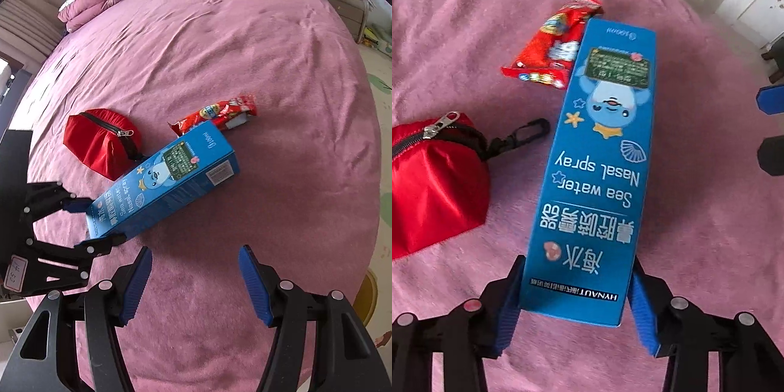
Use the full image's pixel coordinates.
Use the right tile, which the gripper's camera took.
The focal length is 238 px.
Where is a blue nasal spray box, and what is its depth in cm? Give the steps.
Pixel: (598, 159)
Edges: (547, 161), (646, 182)
Apparent span = sqrt((646 - 547)^2 + (182 - 161)^2) = 101 px
Real span ≈ 4.5 cm
Distance from the camera = focal length * real span / apparent span = 238 * 4.5 / 101 = 10.6 cm
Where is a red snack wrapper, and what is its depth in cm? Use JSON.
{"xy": [553, 46], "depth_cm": 14.4}
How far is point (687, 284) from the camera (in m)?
0.154
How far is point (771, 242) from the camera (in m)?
0.171
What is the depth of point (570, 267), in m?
0.096
